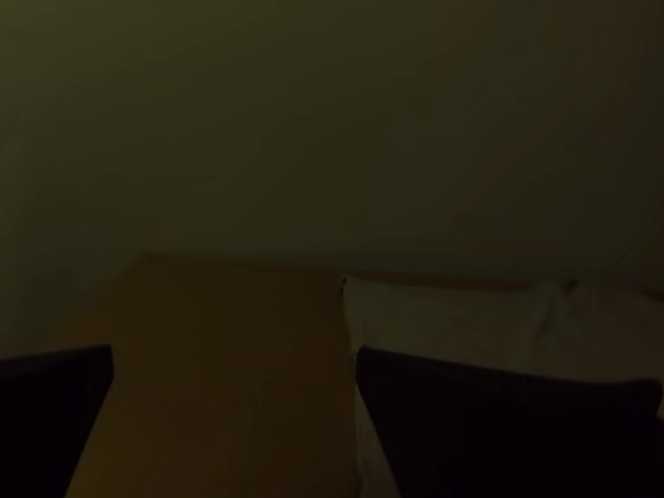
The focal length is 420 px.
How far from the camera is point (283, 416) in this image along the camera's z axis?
0.278 m

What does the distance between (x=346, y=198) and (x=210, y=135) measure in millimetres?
206

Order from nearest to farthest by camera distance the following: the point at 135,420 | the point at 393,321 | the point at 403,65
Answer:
the point at 135,420 → the point at 393,321 → the point at 403,65

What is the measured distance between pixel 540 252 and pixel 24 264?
0.873 meters

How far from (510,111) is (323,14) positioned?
0.981 feet

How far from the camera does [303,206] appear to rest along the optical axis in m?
0.572

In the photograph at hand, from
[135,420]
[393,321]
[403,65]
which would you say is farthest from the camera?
[403,65]

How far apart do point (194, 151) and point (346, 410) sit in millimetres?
404

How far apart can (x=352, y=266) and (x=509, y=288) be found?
0.242 metres

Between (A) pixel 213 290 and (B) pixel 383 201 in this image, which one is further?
(B) pixel 383 201

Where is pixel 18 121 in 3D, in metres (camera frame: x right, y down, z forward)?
(-0.481, -0.210, 0.490)

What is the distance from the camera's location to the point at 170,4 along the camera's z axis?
1.521ft

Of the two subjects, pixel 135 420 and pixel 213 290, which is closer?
pixel 135 420

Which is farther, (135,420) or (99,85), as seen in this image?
(99,85)

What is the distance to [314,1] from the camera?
0.482 metres

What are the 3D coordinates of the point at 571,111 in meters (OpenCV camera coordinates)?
(0.395, -0.210, 0.553)

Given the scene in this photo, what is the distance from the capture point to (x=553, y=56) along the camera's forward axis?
524 millimetres

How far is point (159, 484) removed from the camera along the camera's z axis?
0.652 feet

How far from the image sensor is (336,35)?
1.638ft

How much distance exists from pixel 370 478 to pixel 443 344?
19.3 cm

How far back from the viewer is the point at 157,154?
1.742 feet

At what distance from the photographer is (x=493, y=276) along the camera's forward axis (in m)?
0.626

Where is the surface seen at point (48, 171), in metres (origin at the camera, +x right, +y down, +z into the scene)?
(-0.431, -0.125, 0.522)
